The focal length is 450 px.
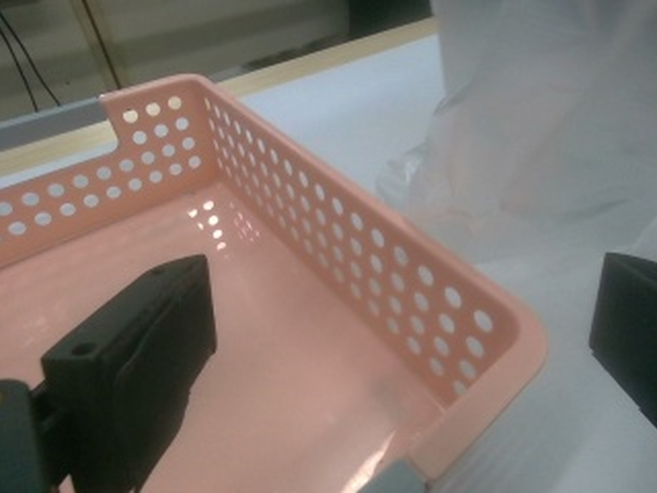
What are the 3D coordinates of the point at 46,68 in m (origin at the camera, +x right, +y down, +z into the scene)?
(-0.786, -0.497, 1.286)

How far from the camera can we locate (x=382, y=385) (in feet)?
0.714

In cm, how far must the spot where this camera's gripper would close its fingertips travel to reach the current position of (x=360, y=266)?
11.0

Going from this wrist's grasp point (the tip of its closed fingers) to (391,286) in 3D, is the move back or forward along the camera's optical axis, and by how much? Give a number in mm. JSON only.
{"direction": "forward", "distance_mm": 92}

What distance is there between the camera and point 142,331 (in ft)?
0.232

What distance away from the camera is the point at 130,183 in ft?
1.055

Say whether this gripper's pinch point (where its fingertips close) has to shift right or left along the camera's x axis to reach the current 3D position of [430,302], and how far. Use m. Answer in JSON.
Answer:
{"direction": "right", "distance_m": 0.024}

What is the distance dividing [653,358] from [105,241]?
0.316 m

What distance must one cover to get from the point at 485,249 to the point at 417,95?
19.6cm

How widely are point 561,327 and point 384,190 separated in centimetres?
15.0

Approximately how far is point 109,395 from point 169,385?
0.016 meters

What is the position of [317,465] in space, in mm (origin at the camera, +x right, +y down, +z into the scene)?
(-5, 96, 195)

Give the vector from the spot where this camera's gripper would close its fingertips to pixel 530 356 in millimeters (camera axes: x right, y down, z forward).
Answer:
(44, 27, 21)

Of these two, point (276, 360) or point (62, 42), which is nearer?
point (276, 360)

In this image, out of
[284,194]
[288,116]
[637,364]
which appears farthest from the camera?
[288,116]

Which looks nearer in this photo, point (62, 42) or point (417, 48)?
point (417, 48)

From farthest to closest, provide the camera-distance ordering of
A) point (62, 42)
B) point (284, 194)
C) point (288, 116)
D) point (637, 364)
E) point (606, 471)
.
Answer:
point (62, 42)
point (288, 116)
point (284, 194)
point (606, 471)
point (637, 364)

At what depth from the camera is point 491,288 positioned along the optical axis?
0.154 metres

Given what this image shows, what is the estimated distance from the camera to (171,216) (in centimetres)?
32.6

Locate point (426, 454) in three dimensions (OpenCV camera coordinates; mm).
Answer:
(25, 54, 114)

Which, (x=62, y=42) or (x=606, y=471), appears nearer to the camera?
(x=606, y=471)

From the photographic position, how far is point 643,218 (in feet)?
0.964

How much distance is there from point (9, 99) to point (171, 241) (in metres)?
1.289

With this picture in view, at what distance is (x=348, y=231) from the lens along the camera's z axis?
0.217 m

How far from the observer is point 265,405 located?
0.216m

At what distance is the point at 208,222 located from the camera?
318 millimetres

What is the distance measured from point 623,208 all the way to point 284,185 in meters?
0.234
